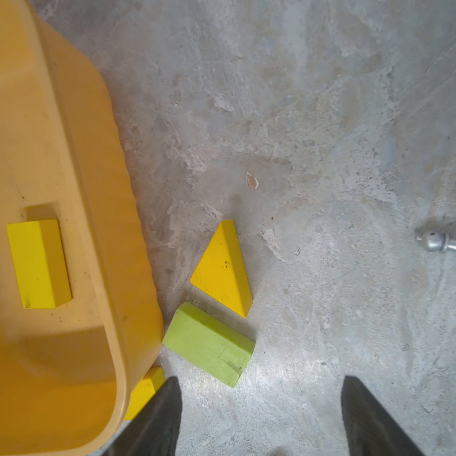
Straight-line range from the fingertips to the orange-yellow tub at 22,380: 9.0 inches.
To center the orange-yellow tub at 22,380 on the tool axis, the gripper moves 7.6 inches to the left and 3.8 inches down.
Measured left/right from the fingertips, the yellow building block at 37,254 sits 6.4 inches to the left.
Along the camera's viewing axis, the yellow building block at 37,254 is 7.2 inches out.
